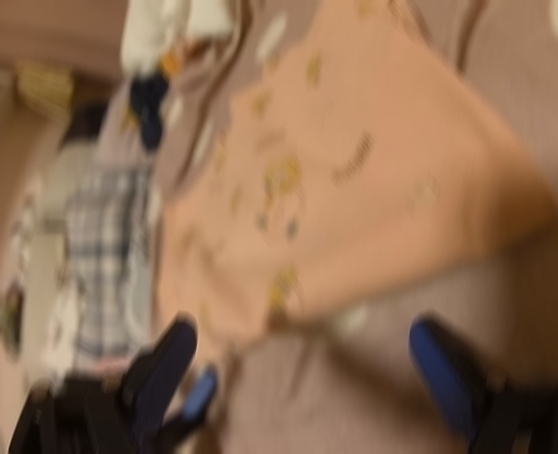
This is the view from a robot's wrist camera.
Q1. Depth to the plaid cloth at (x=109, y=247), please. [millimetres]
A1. about 693 mm

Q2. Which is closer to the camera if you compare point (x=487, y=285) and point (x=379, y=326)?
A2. point (x=487, y=285)

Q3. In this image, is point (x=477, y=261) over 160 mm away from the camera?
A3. no

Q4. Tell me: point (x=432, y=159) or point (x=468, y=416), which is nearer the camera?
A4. point (x=468, y=416)

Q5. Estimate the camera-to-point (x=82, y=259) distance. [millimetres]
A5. about 693 mm

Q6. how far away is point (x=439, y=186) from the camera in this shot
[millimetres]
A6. about 88 mm

